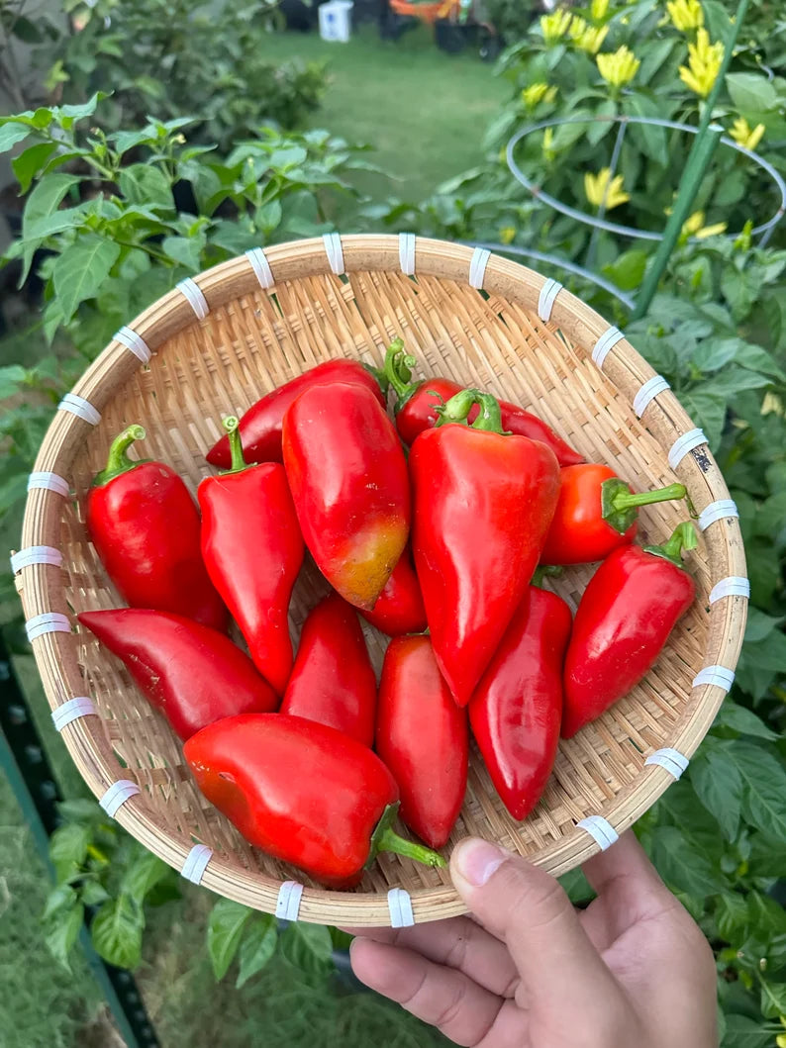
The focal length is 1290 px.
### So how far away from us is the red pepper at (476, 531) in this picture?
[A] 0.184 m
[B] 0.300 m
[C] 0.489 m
[C]

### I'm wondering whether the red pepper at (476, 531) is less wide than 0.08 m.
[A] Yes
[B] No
[A]

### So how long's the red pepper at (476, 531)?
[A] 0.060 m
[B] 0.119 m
[B]

